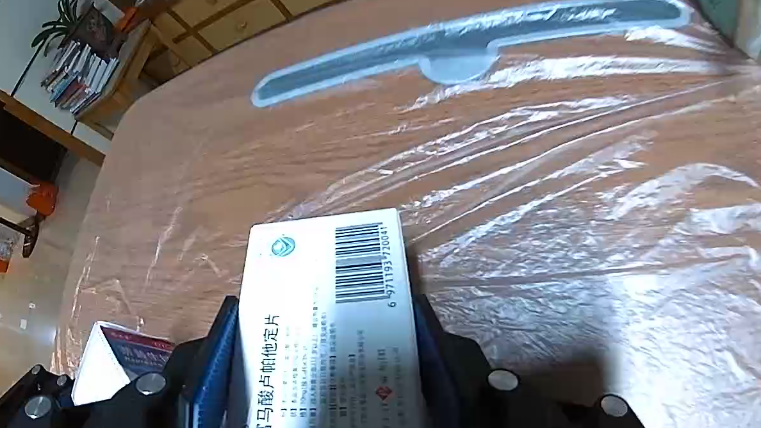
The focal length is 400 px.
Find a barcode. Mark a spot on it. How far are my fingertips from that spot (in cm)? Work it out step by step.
Where the fingertips would meet: at (333, 322), depth ≈ 12.9 cm
Barcode: at (359, 263), depth ≈ 11.4 cm
Ahead = object depth − fingertip depth = 11.4 − 12.9 = -1.5 cm
Right of the fingertips ≈ 0.8 cm
Down from the fingertips ≈ -2.2 cm
Total distance = √(ahead² + right² + down²) = √((-1.5)² + 0.8² + (-2.2)²) = 2.8 cm
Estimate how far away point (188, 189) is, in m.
0.246
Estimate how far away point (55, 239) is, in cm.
234.4
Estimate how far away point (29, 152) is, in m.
2.505
